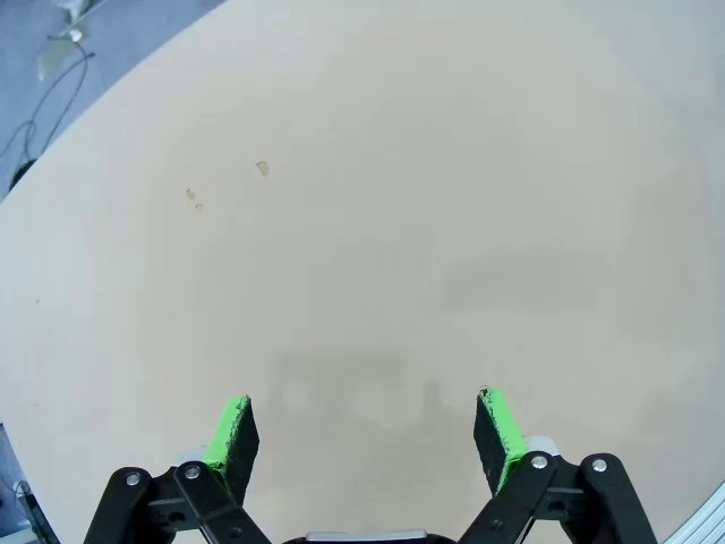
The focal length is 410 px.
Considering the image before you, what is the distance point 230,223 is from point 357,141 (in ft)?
0.348

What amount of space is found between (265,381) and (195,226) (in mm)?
123

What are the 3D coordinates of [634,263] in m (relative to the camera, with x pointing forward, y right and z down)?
(0.239, 0.180, -0.020)

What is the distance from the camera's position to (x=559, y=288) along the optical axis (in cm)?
24.4

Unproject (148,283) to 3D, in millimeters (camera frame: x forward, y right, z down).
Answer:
(276, -166, -7)

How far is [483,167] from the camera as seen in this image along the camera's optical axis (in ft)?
0.851

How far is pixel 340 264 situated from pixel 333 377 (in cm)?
7.2

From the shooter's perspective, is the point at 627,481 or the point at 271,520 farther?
the point at 271,520

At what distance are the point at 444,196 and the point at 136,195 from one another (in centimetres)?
23.9

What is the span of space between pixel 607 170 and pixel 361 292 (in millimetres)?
195

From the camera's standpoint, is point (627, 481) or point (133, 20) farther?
point (133, 20)

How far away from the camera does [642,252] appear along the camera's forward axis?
0.786 ft

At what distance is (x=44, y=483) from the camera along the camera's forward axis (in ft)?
0.878

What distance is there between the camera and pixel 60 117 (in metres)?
1.168

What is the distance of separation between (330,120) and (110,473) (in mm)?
324

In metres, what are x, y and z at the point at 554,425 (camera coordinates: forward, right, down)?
(0.234, 0.117, 0.084)

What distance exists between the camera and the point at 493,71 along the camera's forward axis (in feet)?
0.877

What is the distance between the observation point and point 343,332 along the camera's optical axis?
256 mm

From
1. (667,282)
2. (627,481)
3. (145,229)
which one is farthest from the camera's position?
(145,229)

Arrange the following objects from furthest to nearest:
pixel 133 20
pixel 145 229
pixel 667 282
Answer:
pixel 133 20
pixel 145 229
pixel 667 282

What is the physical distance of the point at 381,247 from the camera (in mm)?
260

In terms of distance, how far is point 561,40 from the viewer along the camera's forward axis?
0.869ft

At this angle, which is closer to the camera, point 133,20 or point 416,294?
point 416,294
